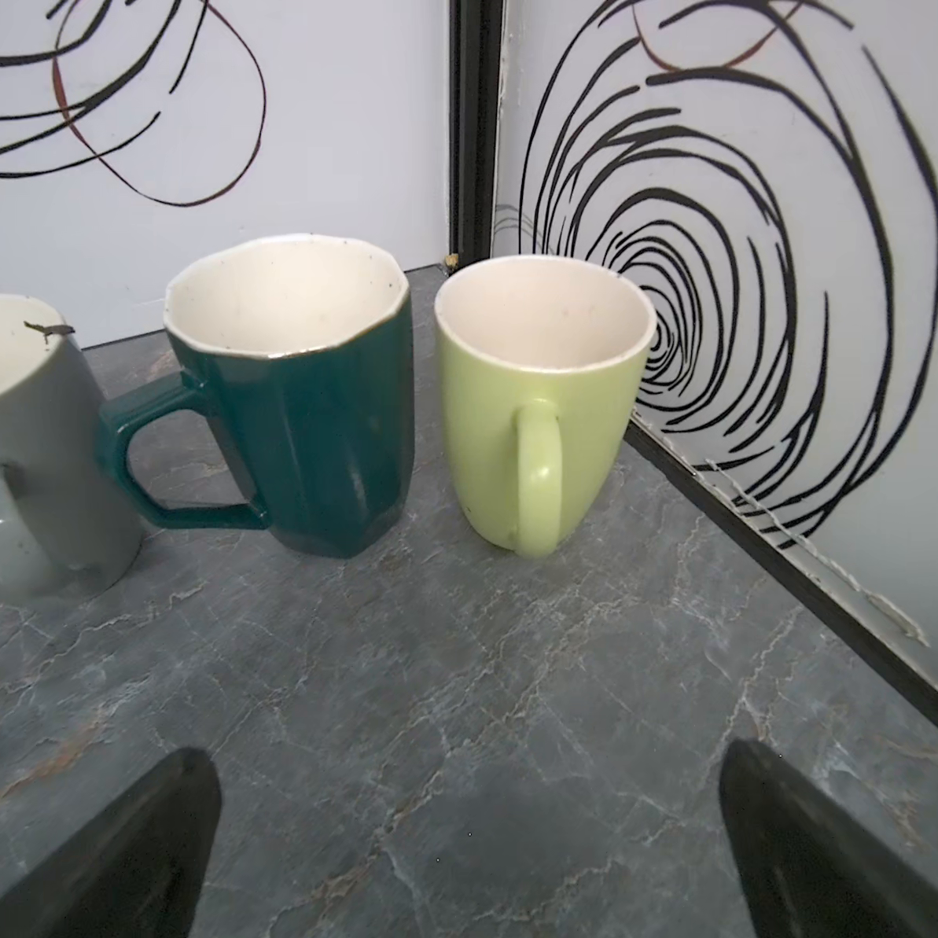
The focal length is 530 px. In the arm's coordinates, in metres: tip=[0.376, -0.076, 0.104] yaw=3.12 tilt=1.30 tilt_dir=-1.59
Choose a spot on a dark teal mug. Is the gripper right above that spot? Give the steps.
Dark teal mug: pixel (287, 316)
Where the gripper would land: (474, 902)
Offset right in the picture ≈ -0.077 m
Offset up in the picture ≈ 0.165 m
Picture right, in the arm's axes = (cos(yaw), sin(yaw)) = (cos(3.12), sin(3.12)) = (-1.000, 0.022)
Picture up, in the arm's axes = (-sin(yaw), cos(yaw)) = (-0.022, -1.000)
Move = offset right × picture right + offset up × picture up = -0.077 × (-1.000, 0.022) + 0.165 × (-0.022, -1.000) = (0.073, -0.167) m
Goal = tip + move = (0.376, -0.076) + (0.073, -0.167) = (0.449, -0.243) m
Length of the move = √(0.073² + (-0.167)²) = 0.182 m
Lined up (within 0.02 m)? 0.182 ≥ 0.02, so no
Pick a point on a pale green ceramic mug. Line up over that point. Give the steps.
Pale green ceramic mug: pixel (549, 325)
Where the gripper would land: (474, 902)
Offset right in the picture ≈ 0.035 m
Offset up in the picture ≈ 0.179 m
Picture right, in the arm's axes = (cos(yaw), sin(yaw)) = (cos(3.12), sin(3.12)) = (-1.000, 0.022)
Picture up, in the arm's axes = (-sin(yaw), cos(yaw)) = (-0.022, -1.000)
Move = offset right × picture right + offset up × picture up = 0.035 × (-1.000, 0.022) + 0.179 × (-0.022, -1.000) = (-0.039, -0.178) m
Goal = tip + move = (0.376, -0.076) + (-0.039, -0.178) = (0.337, -0.254) m
Length of the move = √((-0.039)² + (-0.178)²) = 0.182 m
Lined up before moving (within 0.02 m)? 0.182 ≥ 0.02, so no
